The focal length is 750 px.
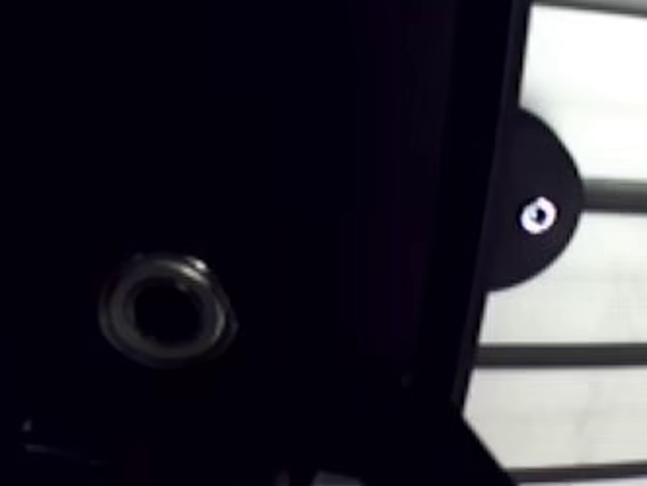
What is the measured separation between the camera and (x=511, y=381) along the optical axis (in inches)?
8.04

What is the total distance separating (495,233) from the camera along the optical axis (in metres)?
0.16

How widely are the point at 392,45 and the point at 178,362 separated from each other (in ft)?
0.29

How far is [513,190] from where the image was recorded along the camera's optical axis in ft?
0.53

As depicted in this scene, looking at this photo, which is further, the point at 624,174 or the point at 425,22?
the point at 624,174

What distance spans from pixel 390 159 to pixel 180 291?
5.8 centimetres

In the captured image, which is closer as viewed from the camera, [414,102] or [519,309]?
[414,102]

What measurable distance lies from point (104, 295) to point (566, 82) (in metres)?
0.12

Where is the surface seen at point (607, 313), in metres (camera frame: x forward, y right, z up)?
(0.192, 0.077, -0.019)

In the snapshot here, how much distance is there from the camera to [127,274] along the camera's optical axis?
169 mm

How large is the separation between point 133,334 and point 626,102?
0.421 feet

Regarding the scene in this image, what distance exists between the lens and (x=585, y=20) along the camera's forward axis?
15.2 cm

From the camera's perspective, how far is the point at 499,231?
0.543 feet

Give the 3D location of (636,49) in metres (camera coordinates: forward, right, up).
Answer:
(0.155, 0.071, 0.043)

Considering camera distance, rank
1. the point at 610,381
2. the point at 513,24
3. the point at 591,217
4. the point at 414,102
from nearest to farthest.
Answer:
1. the point at 513,24
2. the point at 414,102
3. the point at 591,217
4. the point at 610,381

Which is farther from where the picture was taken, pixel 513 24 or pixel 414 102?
pixel 414 102

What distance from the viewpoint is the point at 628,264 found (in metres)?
0.18

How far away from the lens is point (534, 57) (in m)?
0.16

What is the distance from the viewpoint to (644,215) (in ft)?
0.58

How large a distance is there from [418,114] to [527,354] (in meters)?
0.08

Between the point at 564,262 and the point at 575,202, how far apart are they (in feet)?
0.08

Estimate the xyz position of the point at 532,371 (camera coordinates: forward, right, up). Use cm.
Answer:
(20.3, 5.9, -3.6)

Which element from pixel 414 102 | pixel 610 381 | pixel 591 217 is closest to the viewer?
pixel 414 102
